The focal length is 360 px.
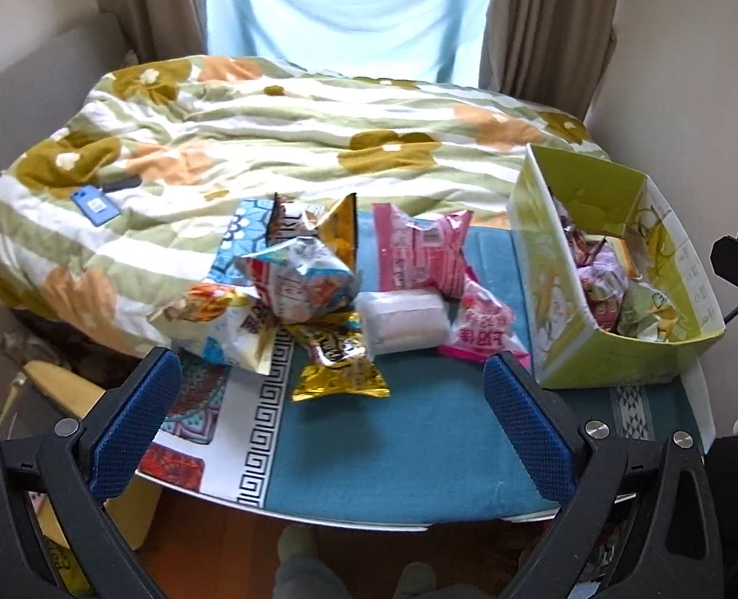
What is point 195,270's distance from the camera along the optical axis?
2.029ft

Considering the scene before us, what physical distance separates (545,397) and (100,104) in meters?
1.12

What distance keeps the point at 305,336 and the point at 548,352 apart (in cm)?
23.6

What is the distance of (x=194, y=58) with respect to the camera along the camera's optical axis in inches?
35.57

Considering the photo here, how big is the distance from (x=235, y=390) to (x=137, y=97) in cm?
99.9

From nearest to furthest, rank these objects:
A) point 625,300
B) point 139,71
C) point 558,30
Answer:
point 625,300 < point 139,71 < point 558,30

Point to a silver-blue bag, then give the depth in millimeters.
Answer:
(299,281), 320 millimeters

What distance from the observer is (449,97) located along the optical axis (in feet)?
3.38

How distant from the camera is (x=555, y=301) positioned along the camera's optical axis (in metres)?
0.32

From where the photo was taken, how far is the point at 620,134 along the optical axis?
97.6 cm

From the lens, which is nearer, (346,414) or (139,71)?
(346,414)

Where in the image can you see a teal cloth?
[392,447]

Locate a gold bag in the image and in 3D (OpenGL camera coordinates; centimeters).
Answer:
(336, 366), at (-2.6, -5.5, -29.4)

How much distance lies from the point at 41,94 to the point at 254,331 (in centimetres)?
109.7

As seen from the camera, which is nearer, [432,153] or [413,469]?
[413,469]

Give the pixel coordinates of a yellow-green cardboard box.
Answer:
(561, 301)

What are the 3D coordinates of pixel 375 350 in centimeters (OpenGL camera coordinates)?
(0.7, -4.7, -33.4)

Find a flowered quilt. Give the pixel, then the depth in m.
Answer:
[304,137], 0.849 m

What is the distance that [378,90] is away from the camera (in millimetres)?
995

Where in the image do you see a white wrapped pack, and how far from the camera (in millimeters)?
(400, 322), 342 millimeters

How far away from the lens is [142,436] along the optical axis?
0.08 m

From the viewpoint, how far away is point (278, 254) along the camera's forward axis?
1.000 ft

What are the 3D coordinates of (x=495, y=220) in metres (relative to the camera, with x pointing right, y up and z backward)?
(0.275, 0.164, -0.732)
